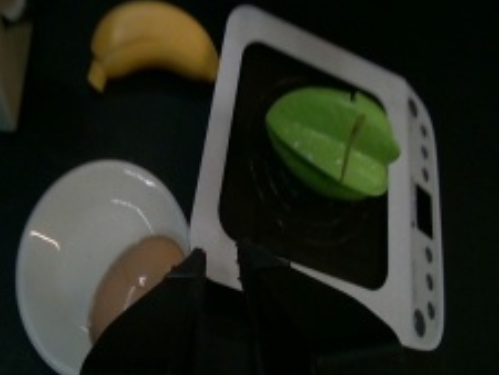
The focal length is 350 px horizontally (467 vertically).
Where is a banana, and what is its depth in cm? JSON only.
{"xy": [140, 34], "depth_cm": 22.4}
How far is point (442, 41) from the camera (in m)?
0.32
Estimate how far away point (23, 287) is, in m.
0.18
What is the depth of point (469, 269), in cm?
26.8
